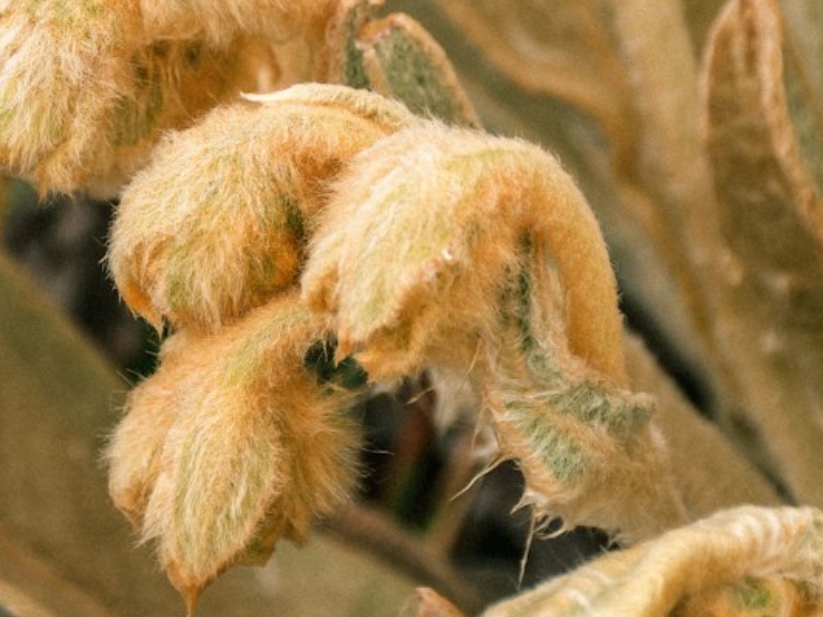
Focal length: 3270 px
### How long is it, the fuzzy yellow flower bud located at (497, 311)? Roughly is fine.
My estimate is 54 millimeters.

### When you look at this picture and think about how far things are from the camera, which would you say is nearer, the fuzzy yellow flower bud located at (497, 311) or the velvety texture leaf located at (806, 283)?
The fuzzy yellow flower bud is nearer the lens.

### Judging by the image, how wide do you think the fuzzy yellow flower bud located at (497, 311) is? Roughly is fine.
My estimate is 29 millimeters.

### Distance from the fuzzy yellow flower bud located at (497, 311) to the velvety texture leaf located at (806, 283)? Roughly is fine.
About 93 millimeters apart.

